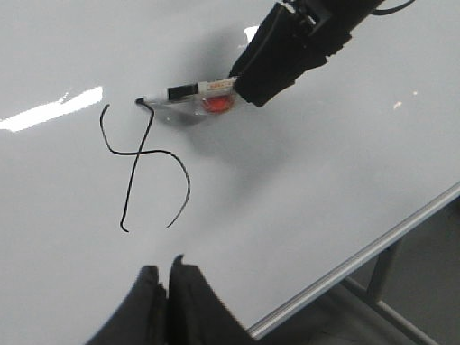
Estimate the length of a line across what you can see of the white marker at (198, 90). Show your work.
Real size: about 8.4 cm
Endpoints: (143, 99), (233, 85)
Apparent size = sqrt((233 - 143)^2 + (99 - 85)^2) = 91 px
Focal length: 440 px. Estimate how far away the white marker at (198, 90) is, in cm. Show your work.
Depth = focal length * real size / apparent size = 440 * 8.4 / 91 = 40.6 cm
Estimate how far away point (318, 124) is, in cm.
49.9
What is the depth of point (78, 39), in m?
0.38
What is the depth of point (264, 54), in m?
0.35
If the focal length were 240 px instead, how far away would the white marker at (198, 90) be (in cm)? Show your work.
Depth = focal length * real size / apparent size = 240 * 8.4 / 91 = 22.2 cm
